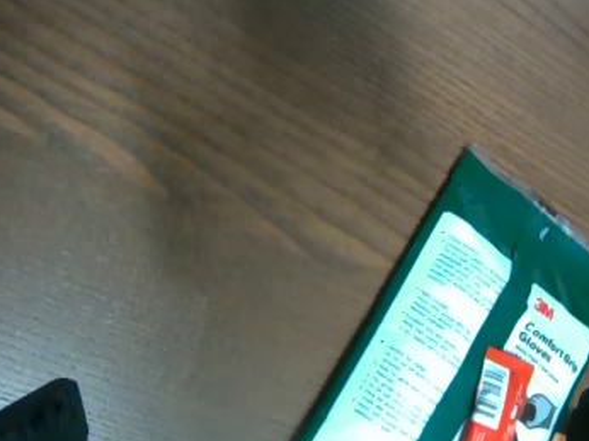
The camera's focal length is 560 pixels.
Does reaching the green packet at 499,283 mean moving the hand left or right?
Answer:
Right
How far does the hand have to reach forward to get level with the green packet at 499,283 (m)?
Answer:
0.193 m
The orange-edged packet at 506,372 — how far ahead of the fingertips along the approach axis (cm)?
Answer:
16.5 cm
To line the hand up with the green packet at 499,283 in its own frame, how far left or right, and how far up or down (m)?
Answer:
Right 0.095 m, down 0.095 m
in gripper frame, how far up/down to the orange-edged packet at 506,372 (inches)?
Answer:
Down 5.3 in
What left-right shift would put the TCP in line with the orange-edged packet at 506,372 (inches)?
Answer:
Right 3.8 in
